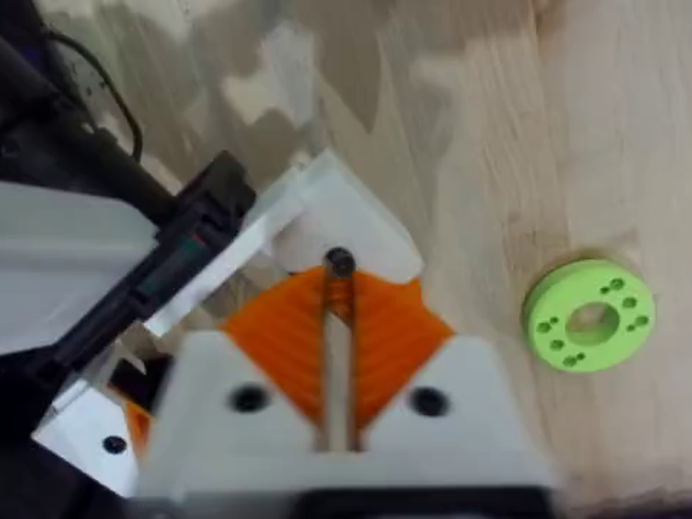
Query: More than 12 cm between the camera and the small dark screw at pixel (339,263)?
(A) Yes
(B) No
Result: A
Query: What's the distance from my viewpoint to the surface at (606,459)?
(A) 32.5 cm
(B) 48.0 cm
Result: B
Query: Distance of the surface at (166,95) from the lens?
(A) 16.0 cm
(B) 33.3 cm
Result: B
